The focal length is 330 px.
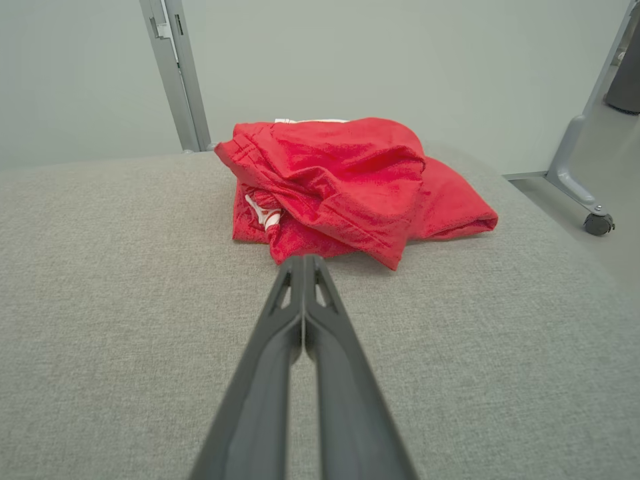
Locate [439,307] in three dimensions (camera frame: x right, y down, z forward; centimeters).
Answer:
(7.5, 4.3, 21.7)

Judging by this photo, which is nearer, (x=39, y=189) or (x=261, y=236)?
(x=261, y=236)

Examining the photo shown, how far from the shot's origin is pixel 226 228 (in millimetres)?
277

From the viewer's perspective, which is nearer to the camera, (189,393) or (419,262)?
(189,393)

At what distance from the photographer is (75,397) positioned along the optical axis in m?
0.169

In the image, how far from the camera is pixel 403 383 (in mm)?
180

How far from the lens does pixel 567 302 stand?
0.227 m

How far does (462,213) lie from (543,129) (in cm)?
74.0

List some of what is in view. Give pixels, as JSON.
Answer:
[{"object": "garment", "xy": [345, 180]}, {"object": "black caster", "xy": [598, 224]}, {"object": "grey metal leg", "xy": [571, 190]}]

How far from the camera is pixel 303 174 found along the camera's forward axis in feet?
0.781

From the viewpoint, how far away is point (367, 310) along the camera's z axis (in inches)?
8.40

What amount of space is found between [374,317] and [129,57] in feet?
2.224

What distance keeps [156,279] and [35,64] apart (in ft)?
2.154

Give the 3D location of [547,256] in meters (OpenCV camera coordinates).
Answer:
(0.172, 0.012, 0.262)

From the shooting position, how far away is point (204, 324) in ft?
0.668

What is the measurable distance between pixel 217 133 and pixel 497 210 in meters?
0.601

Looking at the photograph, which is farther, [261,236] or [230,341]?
[261,236]

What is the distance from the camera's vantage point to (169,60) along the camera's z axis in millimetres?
605
